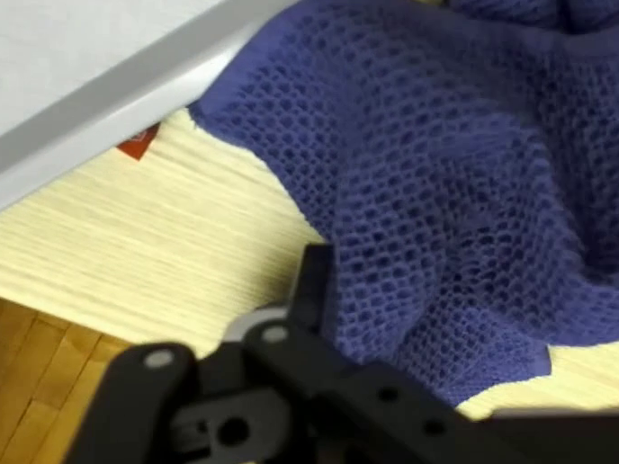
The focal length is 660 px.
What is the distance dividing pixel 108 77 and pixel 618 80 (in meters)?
0.164

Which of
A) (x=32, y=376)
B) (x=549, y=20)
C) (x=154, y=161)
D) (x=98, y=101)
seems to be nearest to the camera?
(x=549, y=20)

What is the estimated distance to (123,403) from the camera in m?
0.101

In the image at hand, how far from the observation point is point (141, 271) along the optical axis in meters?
0.282

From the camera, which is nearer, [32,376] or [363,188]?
[363,188]

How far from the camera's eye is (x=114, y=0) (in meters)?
0.218

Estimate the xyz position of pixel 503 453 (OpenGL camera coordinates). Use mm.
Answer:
(23, -26, -76)

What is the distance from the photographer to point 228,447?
0.108 meters

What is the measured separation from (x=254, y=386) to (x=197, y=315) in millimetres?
186

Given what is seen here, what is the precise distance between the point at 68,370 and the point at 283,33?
130.5 centimetres

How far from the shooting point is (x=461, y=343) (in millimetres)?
251

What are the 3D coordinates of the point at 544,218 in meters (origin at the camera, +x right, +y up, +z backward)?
(0.066, 0.004, -0.179)

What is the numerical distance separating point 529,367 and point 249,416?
209 mm

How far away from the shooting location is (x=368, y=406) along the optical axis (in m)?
0.088

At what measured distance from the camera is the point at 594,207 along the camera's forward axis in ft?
0.590

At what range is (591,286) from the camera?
0.566 feet

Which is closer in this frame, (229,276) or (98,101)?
(98,101)

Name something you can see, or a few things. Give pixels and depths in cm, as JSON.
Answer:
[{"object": "red scrap", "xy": [139, 142], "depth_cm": 23.9}, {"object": "blue cloth", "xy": [518, 182], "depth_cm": 18.7}]
